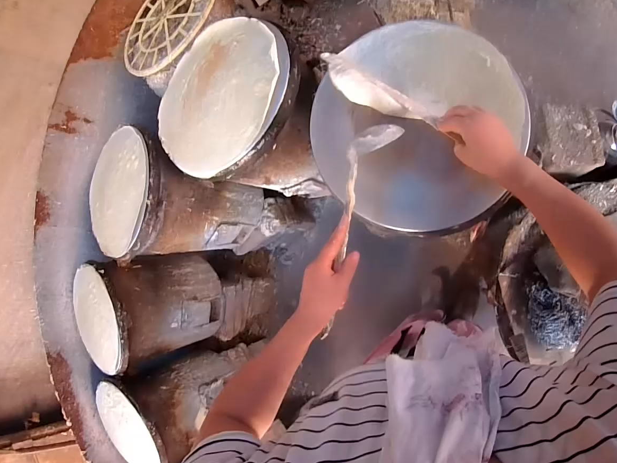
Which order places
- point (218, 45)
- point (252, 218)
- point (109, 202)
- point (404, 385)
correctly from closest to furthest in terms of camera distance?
point (404, 385)
point (218, 45)
point (109, 202)
point (252, 218)

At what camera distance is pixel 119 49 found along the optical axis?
3.066ft

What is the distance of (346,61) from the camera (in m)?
0.535

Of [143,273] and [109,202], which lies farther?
[143,273]

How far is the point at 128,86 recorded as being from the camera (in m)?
1.081

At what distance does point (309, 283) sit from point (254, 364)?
0.132 m

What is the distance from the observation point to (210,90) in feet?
2.119

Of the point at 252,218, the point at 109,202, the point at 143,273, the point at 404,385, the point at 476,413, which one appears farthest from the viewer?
the point at 252,218

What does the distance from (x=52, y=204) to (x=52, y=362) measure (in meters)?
0.622

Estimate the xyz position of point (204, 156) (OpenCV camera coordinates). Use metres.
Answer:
(-0.215, -0.155, 0.642)

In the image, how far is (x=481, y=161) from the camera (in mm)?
372

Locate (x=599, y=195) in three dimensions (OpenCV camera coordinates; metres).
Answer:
(0.547, -0.066, 0.428)

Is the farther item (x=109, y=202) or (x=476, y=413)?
(x=109, y=202)

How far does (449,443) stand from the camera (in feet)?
0.516

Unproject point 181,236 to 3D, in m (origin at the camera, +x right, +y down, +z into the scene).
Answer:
(-0.361, 0.016, 0.879)

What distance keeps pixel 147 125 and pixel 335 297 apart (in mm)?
1166

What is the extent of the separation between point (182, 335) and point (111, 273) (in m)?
0.339

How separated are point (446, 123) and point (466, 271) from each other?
37.13 inches

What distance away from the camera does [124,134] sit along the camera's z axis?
787 mm

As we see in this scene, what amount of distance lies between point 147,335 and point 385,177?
34.70 inches

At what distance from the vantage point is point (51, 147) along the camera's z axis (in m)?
0.902

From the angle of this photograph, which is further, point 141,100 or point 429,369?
point 141,100

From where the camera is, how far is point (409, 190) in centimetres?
49.7
